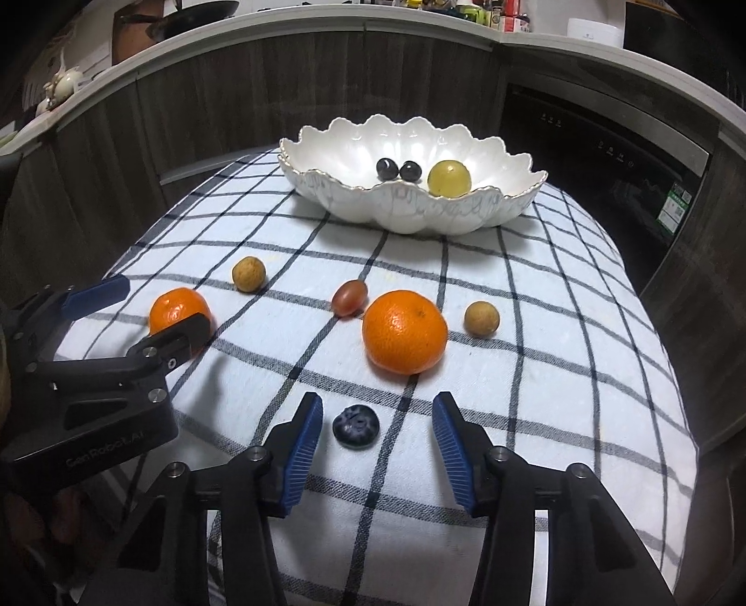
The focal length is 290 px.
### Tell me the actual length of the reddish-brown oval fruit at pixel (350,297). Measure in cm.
2.8 cm

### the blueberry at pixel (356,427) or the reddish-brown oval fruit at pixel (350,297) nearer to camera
the blueberry

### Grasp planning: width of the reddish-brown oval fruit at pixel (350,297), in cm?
1.9 cm

